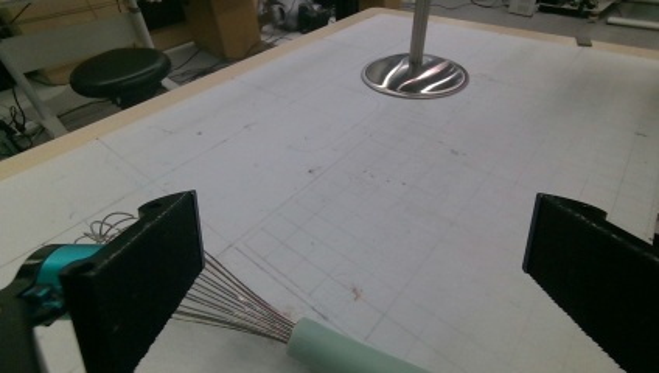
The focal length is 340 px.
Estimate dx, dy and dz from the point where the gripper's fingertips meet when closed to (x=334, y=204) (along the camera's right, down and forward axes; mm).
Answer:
(-5, 8, 181)

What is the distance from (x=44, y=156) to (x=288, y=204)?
295 millimetres

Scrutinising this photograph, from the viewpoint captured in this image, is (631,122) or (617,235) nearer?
(617,235)

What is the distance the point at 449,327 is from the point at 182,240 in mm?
183

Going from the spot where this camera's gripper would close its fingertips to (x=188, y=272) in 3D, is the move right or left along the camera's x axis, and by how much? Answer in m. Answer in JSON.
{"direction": "left", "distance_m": 0.045}

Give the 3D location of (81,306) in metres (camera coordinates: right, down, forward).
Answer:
(-0.040, 0.019, 0.054)

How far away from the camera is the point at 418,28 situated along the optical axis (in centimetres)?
43.6

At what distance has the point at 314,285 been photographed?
23.5 cm

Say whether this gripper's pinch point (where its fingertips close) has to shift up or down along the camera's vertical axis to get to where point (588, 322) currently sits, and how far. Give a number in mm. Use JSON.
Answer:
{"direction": "down", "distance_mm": 21}

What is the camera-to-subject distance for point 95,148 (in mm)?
378

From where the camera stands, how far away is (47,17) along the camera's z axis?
5.208 ft

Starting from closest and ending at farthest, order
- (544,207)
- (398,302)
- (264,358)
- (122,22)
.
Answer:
(544,207) → (264,358) → (398,302) → (122,22)

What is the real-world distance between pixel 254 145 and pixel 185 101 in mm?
160

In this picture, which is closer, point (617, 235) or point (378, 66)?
point (617, 235)

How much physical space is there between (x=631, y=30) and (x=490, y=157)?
2.862m

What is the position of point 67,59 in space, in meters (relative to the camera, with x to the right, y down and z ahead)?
(-1.280, -0.620, 1.634)

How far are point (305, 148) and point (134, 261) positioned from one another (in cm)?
30.2

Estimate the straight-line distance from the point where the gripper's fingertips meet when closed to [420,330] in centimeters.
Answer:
13.3

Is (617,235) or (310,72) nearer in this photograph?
(617,235)

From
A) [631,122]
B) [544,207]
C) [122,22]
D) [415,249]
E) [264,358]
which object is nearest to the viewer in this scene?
[544,207]

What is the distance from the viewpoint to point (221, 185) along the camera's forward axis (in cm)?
32.0

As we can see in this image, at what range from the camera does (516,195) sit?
0.960 ft

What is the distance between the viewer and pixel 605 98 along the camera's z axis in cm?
41.3

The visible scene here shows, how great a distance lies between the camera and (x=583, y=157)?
32.7 cm

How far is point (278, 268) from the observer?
247mm

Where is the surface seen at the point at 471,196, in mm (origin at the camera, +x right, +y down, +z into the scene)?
(124, 9, 294)

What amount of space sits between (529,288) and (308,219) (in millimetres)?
167
